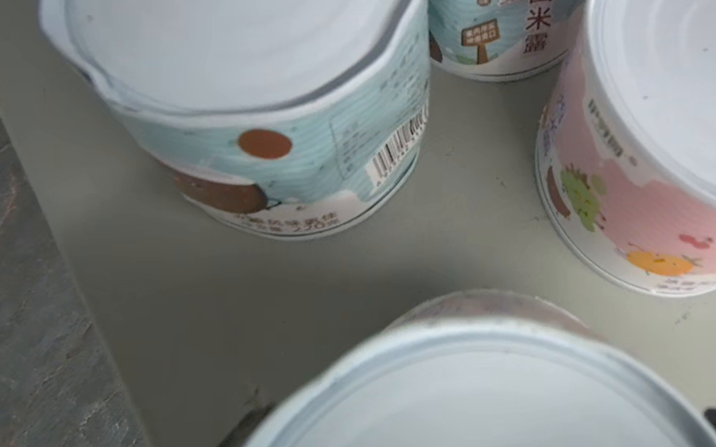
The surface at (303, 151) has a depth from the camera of 111mm.
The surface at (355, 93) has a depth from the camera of 103mm.
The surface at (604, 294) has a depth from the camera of 140mm.
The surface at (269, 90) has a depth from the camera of 101mm.
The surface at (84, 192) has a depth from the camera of 169mm.
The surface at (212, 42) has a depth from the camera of 105mm.
